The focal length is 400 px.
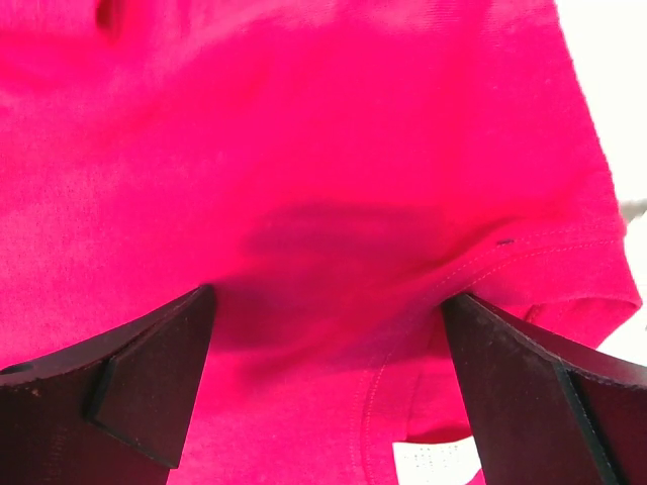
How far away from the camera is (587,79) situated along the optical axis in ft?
0.423

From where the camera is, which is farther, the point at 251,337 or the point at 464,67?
the point at 251,337

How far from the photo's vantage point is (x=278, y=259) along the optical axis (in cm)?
13.9

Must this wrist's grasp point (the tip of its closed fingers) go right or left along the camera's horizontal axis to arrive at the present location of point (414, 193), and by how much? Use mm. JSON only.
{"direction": "right", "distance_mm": 29}

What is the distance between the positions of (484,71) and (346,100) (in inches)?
1.76

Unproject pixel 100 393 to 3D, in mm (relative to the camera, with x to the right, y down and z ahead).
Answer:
(-45, 28, 76)

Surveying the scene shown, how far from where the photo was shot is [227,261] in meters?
0.140

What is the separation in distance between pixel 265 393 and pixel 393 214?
0.286ft

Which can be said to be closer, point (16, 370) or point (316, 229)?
point (16, 370)

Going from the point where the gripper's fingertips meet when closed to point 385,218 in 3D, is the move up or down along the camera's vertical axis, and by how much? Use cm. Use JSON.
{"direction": "up", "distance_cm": 2.8}

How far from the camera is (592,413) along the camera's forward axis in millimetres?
65

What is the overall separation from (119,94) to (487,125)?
12.1cm

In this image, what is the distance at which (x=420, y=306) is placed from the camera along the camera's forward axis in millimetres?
146

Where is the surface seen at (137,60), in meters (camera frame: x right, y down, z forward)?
(-0.062, -0.061, 0.127)

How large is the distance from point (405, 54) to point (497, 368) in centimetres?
9.7

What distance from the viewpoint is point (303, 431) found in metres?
0.163

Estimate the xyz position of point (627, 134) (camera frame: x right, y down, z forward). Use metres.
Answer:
(0.101, -0.039, 0.134)

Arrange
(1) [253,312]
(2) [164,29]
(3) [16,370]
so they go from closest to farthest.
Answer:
(3) [16,370] < (2) [164,29] < (1) [253,312]

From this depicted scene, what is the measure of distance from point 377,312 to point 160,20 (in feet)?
0.396

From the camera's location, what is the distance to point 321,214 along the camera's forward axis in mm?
133

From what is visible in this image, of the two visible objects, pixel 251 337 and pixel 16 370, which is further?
pixel 251 337

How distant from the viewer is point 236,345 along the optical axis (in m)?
0.152

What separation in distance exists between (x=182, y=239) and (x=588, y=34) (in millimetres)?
150

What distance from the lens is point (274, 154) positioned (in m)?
0.131

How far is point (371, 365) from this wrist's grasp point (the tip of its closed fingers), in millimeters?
33

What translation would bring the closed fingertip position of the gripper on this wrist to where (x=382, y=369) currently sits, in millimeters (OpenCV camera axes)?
(21, 29, 6)

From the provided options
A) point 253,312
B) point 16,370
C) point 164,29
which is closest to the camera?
point 16,370
